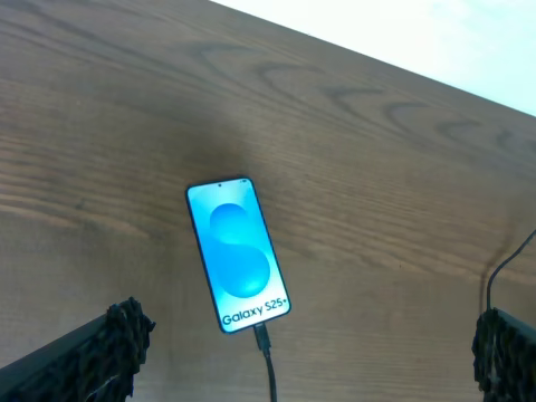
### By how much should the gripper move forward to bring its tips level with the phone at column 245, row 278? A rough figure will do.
About 225mm

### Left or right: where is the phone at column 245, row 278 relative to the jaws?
Left

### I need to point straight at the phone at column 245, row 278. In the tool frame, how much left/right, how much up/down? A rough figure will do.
67mm left and 160mm down

